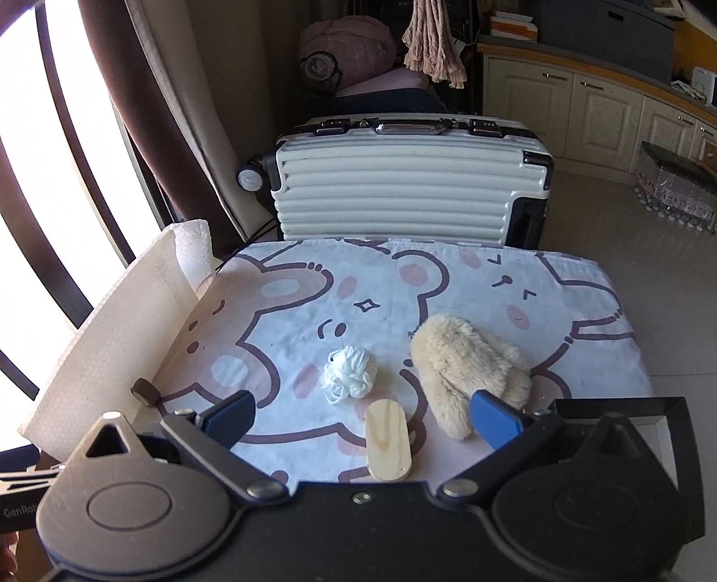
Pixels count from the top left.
Guess how far the spot at pixel 489,177 is from the lens. Tell me briefly.
Close to 19 inches.
Give an estimate of the distance between the spot at pixel 245,162 and the spot at pixel 505,191. Tell me briefly.
18 inches or so.
Which one is more distant from the lens: the spot at pixel 505,191 or the spot at pixel 217,249? Answer in a sentence.
The spot at pixel 217,249 is deeper.
delta depth the spot at pixel 502,63 vs the spot at pixel 272,238? Answer in a sentence.
I'd say 9 inches.
Of the spot at pixel 349,388 and the spot at pixel 245,162, which has the smaller depth? Answer in a sentence.
The spot at pixel 349,388 sits closer.
Kindly provide the distance between the spot at pixel 217,249 and the spot at pixel 349,388. Answer in a sentence.
The distance is about 18 inches.
Could you tell me how far apart the spot at pixel 502,63 and the spot at pixel 272,238 really are? Tell me briefly.
Just about 42 inches.
